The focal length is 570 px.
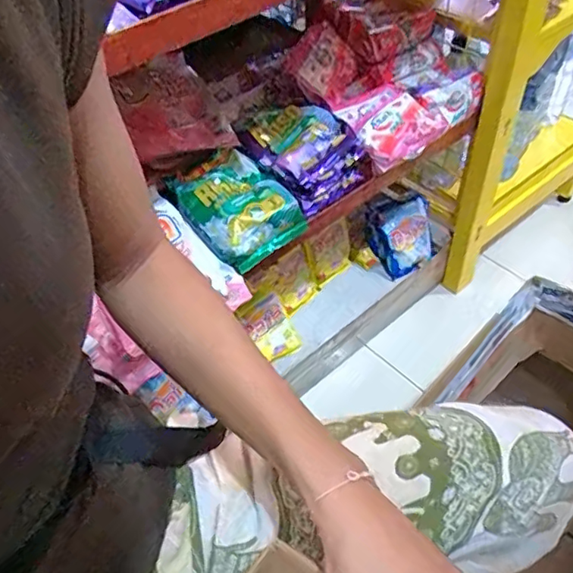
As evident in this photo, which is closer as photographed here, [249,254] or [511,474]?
[511,474]

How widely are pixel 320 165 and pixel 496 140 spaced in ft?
1.357

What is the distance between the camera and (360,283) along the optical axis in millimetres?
1269

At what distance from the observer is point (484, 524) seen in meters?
0.481

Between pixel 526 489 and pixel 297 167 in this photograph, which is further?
pixel 297 167

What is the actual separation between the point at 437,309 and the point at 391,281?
44.8cm

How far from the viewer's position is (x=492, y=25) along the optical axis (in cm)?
95.1

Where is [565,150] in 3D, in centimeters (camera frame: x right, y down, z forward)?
(69.6, -33.9, 141.1)

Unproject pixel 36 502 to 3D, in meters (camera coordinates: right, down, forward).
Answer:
(-0.127, 0.109, 0.286)

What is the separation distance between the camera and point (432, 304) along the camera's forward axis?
163.7cm

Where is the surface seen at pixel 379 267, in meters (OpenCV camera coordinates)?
(0.207, -0.041, 1.260)

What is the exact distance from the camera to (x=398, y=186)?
4.328 feet

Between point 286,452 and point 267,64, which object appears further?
point 267,64

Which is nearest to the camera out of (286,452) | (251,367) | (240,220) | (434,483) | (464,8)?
(286,452)

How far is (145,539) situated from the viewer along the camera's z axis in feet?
1.222

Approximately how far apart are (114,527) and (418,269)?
0.975 meters

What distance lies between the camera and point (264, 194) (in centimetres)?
78.5

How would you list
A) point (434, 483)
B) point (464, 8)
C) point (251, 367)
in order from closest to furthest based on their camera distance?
point (251, 367) → point (434, 483) → point (464, 8)

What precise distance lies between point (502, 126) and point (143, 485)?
0.914 metres

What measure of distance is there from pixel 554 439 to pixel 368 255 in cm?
79.1

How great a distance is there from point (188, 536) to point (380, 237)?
90.4 centimetres

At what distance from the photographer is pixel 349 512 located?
0.985 ft

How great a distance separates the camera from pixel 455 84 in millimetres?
964
